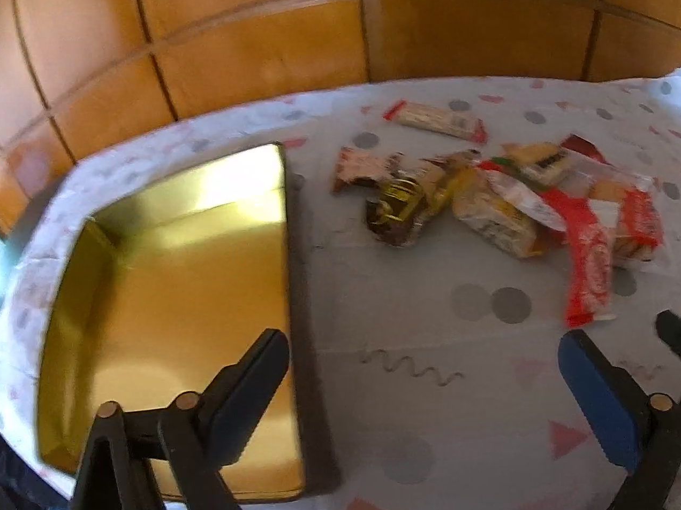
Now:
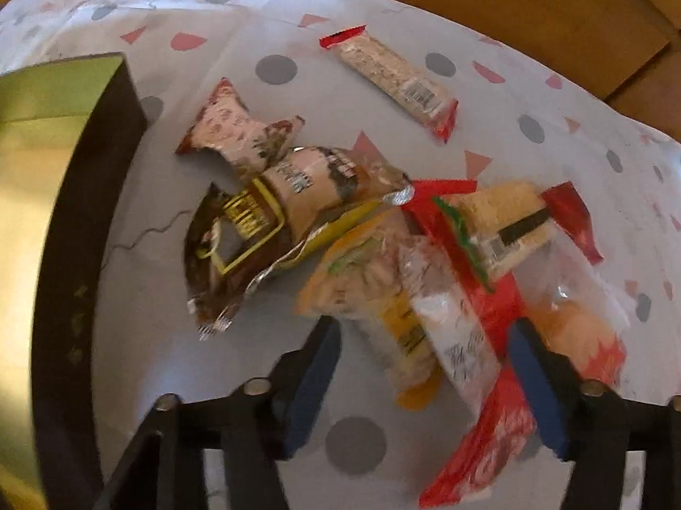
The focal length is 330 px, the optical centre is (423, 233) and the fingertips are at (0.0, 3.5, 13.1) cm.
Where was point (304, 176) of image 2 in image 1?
[422, 169]
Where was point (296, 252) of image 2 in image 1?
[433, 205]
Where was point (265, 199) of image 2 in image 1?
[407, 183]
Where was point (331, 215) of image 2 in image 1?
[443, 183]
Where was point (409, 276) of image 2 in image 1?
[497, 184]
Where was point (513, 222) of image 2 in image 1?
[544, 158]
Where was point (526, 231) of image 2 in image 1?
[554, 161]
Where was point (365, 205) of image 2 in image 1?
[458, 174]
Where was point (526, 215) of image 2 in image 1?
[551, 155]
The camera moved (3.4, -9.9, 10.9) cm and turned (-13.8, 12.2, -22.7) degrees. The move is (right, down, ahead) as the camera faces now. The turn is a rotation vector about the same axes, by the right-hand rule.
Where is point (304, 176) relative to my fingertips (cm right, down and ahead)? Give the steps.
Same point in image 1: (422, 169)
Lens distortion: small
Without the rotation = (422, 169) rotated by (13.8, -12.2, 22.7) degrees = (394, 71)
Shift in y = 71 - 176 = -105 px
Pixels from centre = 71 - 233 = -162 px
Depth = (focal length * move down - pixels from centre * move ahead) / shift = (330 * (-9.9) - (-162) * 10.9) / (-105) = (-3267 - (-1765.8)) / (-105) = -1501.2 / (-105) = 14.3 cm
Right of the camera ~ -5.5 cm
Down from the camera ~ -2.6 cm
Offset = (right, down, depth) - fingertips = (-5.5, -2.6, 14.3) - (0.0, 3.5, 13.1) = (-5.5, -6.1, 1.2) cm
If I closed now, would that point be between the fingertips? no
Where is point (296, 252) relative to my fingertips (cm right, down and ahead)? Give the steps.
Same point in image 1: (433, 205)
Lens distortion: small
Without the rotation = (433, 205) rotated by (13.8, -12.2, 22.7) degrees = (390, 115)
Shift in y = 115 - 252 = -137 px
Pixels from centre = 115 - 233 = -118 px
Depth = (focal length * move down - pixels from centre * move ahead) / shift = (330 * (-9.9) - (-118) * 10.9) / (-137) = (-3267 - (-1286.2)) / (-137) = -1980.8 / (-137) = 14.5 cm
Right of the camera ~ -5.9 cm
Down from the camera ~ 0.9 cm
Offset = (right, down, depth) - fingertips = (-5.9, 0.9, 14.5) - (0.0, 3.5, 13.1) = (-5.9, -2.6, 1.4) cm
If I closed now, would that point be between the fingertips? no
